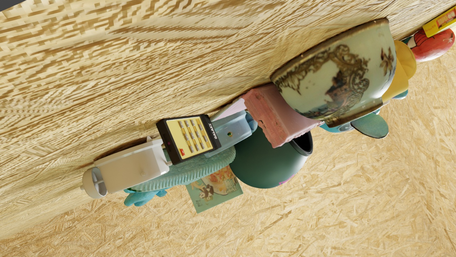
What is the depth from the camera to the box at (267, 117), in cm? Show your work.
Opposite edges: (210, 117), (322, 123)
Actual span across the line of sight ≈ 19.1 cm
Span in the image = √((322 − 210)² + (123 − 117)²) = 112 px
Focal length ≈ 330 px
Depth = focal length × actual span / span in the image = 330 × 19.1 / 112 = 56.3 cm
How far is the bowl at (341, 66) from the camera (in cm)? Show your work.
Opposite edges: (284, 99), (395, 46)
Actual span across the line of sight ≈ 16.0 cm
Span in the image = √((395 − 284)² + (99 − 46)²) = 123 px
Depth = focal length × actual span / span in the image = 330 × 16.0 / 123 = 42.9 cm
